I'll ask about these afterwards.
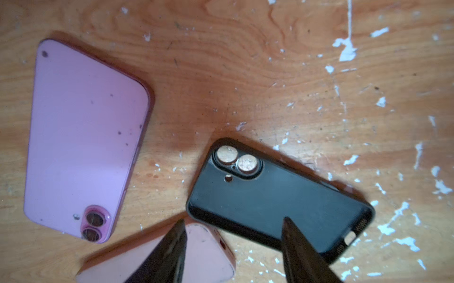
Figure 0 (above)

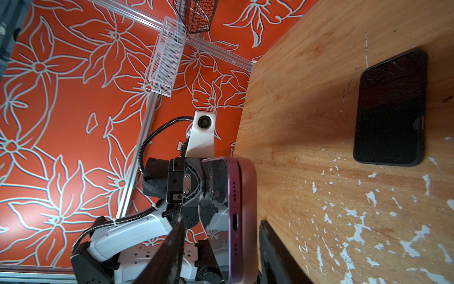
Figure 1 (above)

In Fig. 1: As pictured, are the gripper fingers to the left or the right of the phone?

Left

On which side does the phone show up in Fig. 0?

Left

